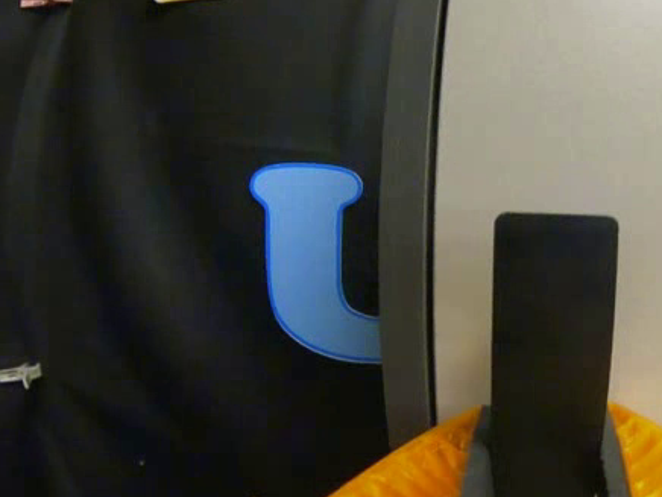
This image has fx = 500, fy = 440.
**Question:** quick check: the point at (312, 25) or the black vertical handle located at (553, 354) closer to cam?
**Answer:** the black vertical handle located at (553, 354)

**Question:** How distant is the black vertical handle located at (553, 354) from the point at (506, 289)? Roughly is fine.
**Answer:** roughly 21 mm

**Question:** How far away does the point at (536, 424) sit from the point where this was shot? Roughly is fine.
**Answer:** roughly 105 mm

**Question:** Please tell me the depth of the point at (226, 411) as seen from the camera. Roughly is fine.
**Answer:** roughly 719 mm

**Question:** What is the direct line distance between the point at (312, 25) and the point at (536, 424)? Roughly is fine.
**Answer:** roughly 640 mm

